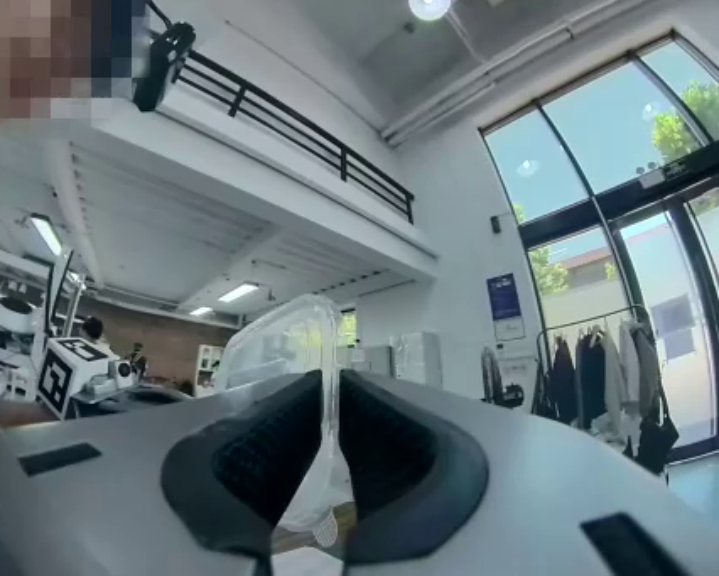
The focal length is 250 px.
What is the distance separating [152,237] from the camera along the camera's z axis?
2654 mm

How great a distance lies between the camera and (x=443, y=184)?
3.555 metres

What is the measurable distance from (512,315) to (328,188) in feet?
7.651

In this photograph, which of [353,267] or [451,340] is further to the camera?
[353,267]

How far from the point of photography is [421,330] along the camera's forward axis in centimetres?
339.6

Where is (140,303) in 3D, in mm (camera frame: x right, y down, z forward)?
(-5527, 564, 5229)

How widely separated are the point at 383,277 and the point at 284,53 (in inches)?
145.72

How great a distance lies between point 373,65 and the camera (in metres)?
3.515

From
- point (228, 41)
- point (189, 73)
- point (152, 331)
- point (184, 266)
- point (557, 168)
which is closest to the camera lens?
point (189, 73)

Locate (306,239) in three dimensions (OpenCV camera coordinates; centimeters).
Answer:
(-60.6, -55.6, 283.4)

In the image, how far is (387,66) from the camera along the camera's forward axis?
11.694 ft

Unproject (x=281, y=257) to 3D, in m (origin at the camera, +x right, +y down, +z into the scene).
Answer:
(-1.072, -0.405, 3.367)

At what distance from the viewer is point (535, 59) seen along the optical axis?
2.538 m

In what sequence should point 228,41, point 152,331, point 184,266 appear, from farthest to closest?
point 152,331 → point 184,266 → point 228,41

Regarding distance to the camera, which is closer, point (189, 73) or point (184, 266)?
point (189, 73)

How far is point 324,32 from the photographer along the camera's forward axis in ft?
9.393

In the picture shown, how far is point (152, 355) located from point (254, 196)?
6.319m

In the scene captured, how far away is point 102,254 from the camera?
305.5cm

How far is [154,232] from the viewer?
2.546 metres

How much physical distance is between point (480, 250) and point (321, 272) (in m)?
2.306

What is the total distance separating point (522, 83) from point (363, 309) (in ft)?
14.014

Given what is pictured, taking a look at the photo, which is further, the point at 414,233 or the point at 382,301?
the point at 382,301

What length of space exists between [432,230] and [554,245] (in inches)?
62.48
